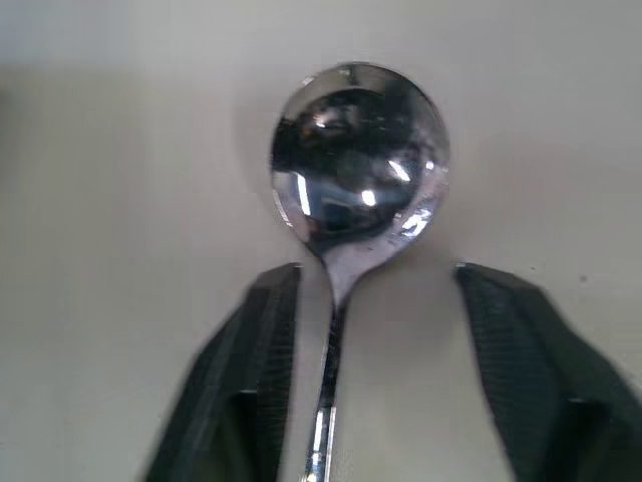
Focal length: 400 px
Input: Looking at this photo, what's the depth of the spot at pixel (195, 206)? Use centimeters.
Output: about 10.8 cm
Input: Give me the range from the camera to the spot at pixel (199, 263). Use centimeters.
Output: about 10.6 cm
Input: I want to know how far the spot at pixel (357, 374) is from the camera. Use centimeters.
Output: about 9.7 cm
